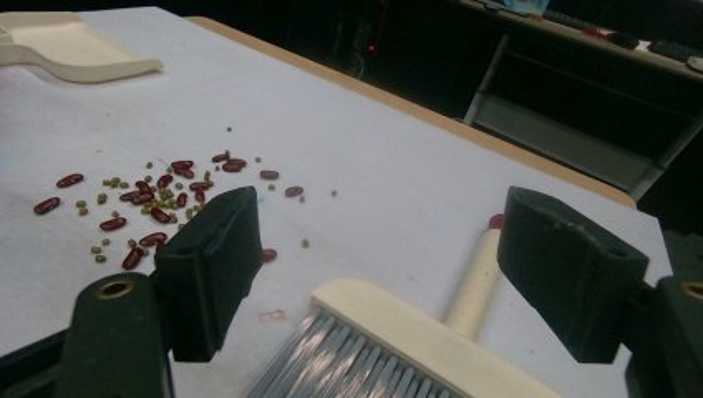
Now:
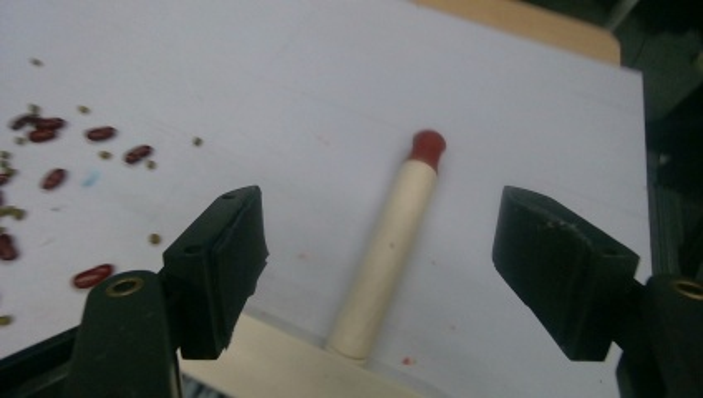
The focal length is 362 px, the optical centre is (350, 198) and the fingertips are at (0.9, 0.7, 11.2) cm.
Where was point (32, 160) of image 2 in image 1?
[223, 180]
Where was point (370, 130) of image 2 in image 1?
[455, 211]
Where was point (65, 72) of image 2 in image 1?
[246, 137]
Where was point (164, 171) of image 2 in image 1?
[311, 206]
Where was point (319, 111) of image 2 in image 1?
[417, 194]
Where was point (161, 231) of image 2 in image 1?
[309, 240]
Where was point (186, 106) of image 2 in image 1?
[325, 172]
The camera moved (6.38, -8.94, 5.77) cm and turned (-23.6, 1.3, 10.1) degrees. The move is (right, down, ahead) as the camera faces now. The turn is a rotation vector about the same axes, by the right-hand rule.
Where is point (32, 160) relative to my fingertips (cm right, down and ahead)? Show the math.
Same point in image 1: (223, 180)
Lens distortion: small
Corrected for the turn = (223, 180) rotated by (23.6, -1.3, -10.1) degrees = (185, 46)
Disparity in x = 185 - 32 = 153 px
Pixels from centre = 185 - 350 = -165 px
Depth = (focal length · move right - pixels from centre · move ahead) / disparity = (362 · 6.38 - (-165) · 5.77) / 153 = (2309.56 - (-952.05)) / 153 = 3261.61 / 153 = 21.3 cm
Right of the camera ≈ -19.0 cm
Down from the camera ≈ -2.3 cm
Offset = (right, down, depth) - fingertips = (-19.0, -2.3, 21.3) - (0.9, 0.7, 11.2) = (-19.9, -3.0, 10.1) cm
Between the fingers? no
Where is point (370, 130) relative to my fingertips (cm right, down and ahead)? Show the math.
Same point in image 1: (455, 211)
Lens distortion: small
Corrected for the turn = (455, 211) rotated by (23.6, -1.3, -10.1) degrees = (441, 36)
Disparity in y = 36 - 130 = -94 px
Pixels from centre = 36 - 198 = -162 px
Depth = (focal length · move down - pixels from centre · move ahead) / disparity = (362 · (-8.94) - (-162) · 5.77) / (-94) = (-3236.28 - (-934.74)) / (-94) = -2301.54 / (-94) = 24.5 cm
Right of the camera = (x - centre x) · depth / focal length = (370 - 350) · 24.5 / 362 = 1.4 cm
Down from the camera = (y - centre y) · depth / focal length = (130 - 198) · 24.5 / 362 = -4.6 cm
Offset = (right, down, depth) - fingertips = (1.4, -4.6, 24.5) - (0.9, 0.7, 11.2) = (0.5, -5.3, 13.3) cm
Between the fingers? no
